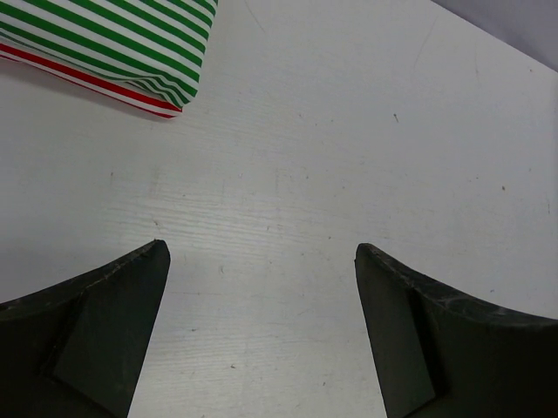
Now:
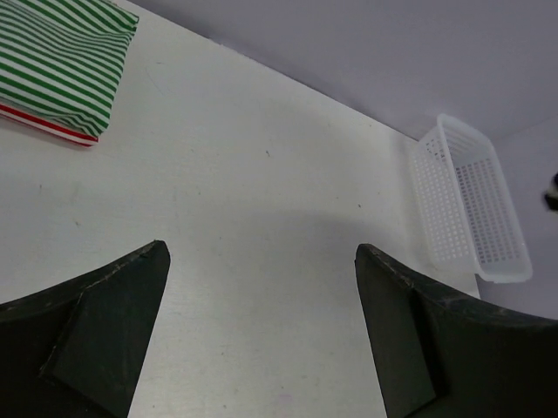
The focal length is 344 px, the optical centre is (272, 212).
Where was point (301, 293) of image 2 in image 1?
hidden
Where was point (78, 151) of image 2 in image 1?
[158, 122]
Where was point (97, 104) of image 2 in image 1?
[182, 62]
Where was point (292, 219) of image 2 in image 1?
[418, 210]
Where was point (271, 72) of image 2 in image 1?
out of view
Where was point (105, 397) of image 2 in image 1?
on the gripper
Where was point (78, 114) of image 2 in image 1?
[157, 77]
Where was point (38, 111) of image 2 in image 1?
[105, 74]
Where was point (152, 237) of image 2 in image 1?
[247, 238]
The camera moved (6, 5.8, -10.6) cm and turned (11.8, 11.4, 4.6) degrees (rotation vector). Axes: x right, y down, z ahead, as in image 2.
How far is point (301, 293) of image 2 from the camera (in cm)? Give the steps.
Match in image 1: hidden, so can't triangulate
Depth ≈ 48.5 cm
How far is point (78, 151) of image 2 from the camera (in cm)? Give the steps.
Match in image 1: (158, 122)
Lens distortion: small
Without the rotation = (158, 122) rotated by (-11.8, -11.4, -4.6) degrees = (76, 203)
Parallax in y = 203 − 151 = 52 px
Pixels from centre = 203 − 212 = -9 px
Depth = (focal length × move down − pixels from centre × move ahead) ÷ parallax = (344 × 5.8 − (-9) × (-10.6)) ÷ 52 = (1995.2 − 95.4) ÷ 52 = 1899.8 ÷ 52 = 36.5 cm
